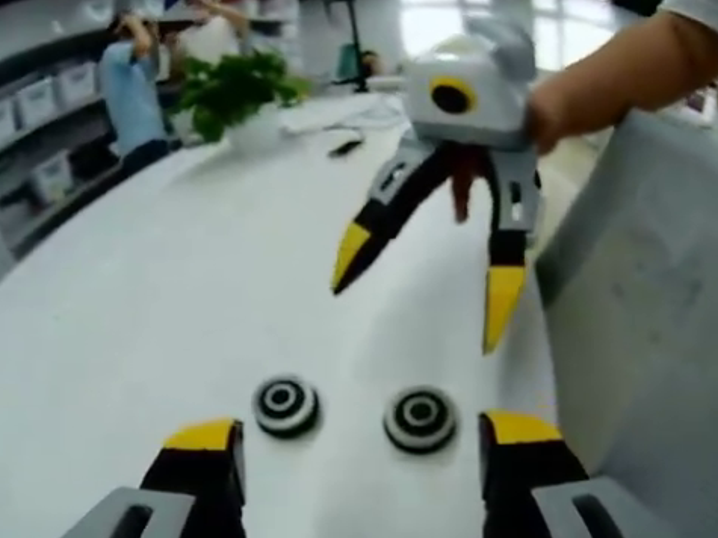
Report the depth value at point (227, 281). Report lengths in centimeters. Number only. 32.8
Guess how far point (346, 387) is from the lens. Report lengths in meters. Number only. 0.211
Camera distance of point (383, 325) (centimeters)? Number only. 25.5
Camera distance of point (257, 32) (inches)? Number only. 119.4
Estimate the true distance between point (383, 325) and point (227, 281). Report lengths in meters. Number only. 0.180
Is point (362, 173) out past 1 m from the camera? No.
